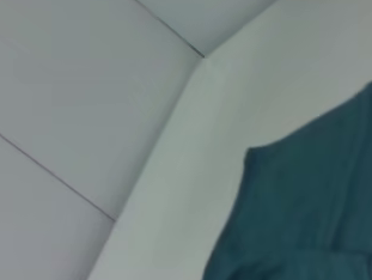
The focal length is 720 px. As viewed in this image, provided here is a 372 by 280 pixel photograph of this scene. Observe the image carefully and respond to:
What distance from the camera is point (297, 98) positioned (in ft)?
2.783

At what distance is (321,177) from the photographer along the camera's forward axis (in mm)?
680

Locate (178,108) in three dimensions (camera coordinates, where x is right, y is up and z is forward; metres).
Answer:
(-0.012, 0.054, 1.234)

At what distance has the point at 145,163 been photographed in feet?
3.904

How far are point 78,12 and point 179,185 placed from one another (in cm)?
37.3

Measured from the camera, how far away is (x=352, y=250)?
1.859 ft

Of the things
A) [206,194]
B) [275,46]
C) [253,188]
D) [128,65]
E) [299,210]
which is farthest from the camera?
[128,65]

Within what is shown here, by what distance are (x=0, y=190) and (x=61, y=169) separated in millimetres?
103

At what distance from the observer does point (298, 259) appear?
0.623m

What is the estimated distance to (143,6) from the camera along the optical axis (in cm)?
124.0

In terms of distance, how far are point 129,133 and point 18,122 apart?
0.630 feet

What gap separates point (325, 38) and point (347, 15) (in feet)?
0.123

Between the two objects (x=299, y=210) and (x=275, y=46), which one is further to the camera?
(x=275, y=46)

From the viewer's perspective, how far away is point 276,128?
0.841 m

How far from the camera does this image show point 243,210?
77.0cm

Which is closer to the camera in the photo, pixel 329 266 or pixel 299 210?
pixel 329 266

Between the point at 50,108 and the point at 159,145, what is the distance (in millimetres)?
194

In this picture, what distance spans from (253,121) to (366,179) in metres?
0.312

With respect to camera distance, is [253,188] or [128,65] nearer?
[253,188]

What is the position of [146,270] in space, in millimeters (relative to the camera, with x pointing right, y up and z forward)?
(-49, -160, 891)

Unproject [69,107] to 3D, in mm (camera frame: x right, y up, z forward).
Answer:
(-184, 52, 1136)

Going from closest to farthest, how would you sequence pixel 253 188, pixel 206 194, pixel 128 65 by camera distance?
pixel 253 188
pixel 206 194
pixel 128 65

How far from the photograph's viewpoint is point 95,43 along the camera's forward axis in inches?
46.62
